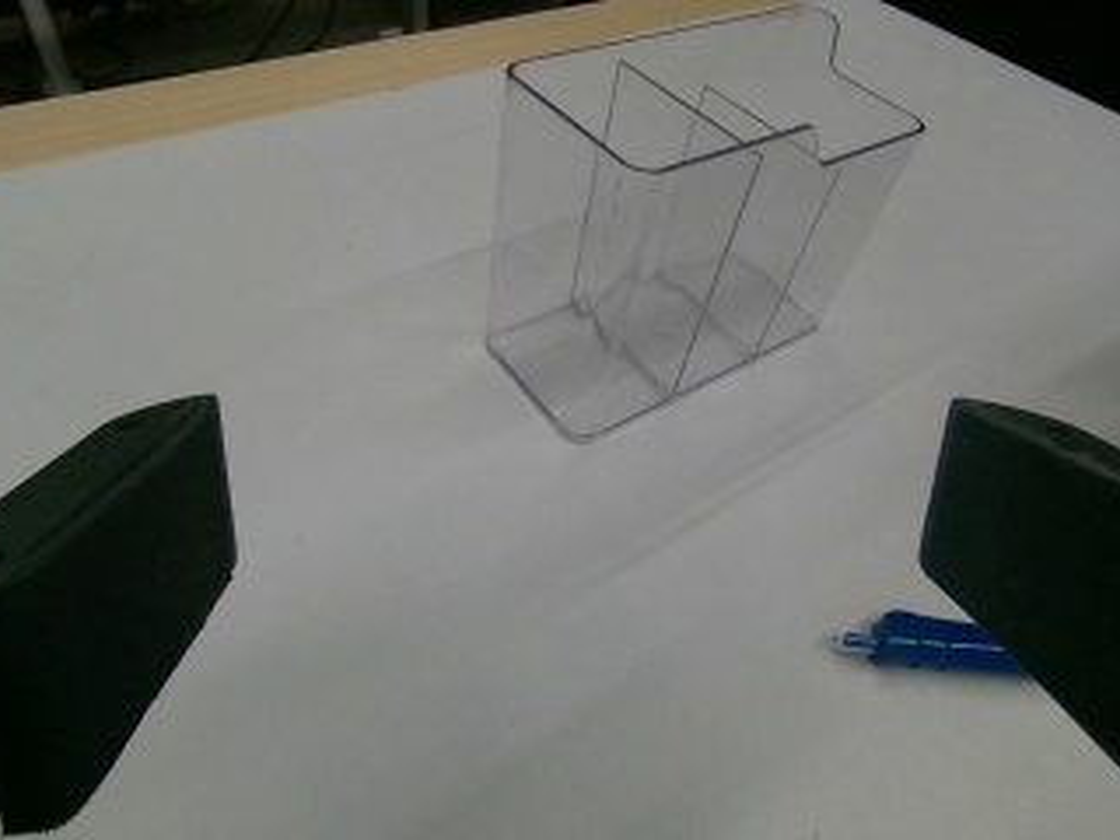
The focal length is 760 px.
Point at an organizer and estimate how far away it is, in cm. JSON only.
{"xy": [715, 264], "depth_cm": 21.9}
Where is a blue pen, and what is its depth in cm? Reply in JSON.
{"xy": [911, 638], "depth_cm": 20.7}
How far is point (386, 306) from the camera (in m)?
0.287
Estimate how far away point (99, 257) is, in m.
0.288
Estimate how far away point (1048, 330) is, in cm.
31.9
